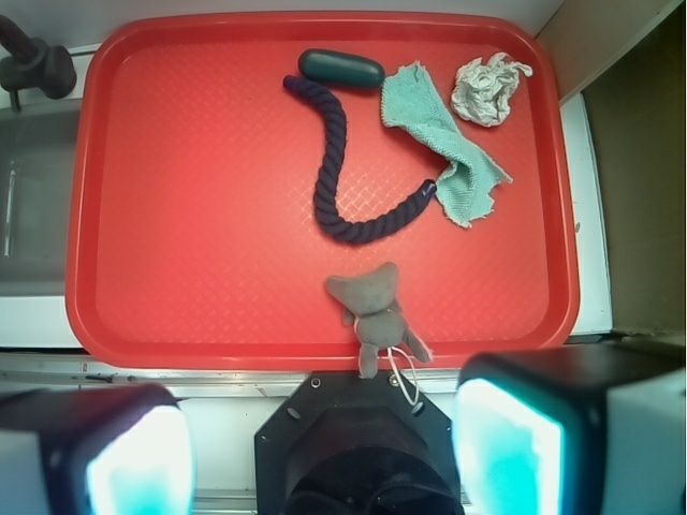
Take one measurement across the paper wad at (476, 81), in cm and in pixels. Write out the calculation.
True size ≈ 5.1 cm
Edges: (457, 70), (509, 100)
Size in the image = sqrt((509 - 457)^2 + (100 - 70)^2) = 60 px
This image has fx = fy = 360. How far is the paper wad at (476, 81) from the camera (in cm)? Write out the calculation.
Distance from the camera = focal length * true size / size in the image = 360 * 5.1 / 60 = 30.6 cm
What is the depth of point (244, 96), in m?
0.290
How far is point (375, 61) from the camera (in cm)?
30.0
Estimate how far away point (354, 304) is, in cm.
24.9
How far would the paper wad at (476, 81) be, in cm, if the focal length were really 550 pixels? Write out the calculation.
Distance from the camera = focal length * true size / size in the image = 550 * 5.1 / 60 = 46.8 cm
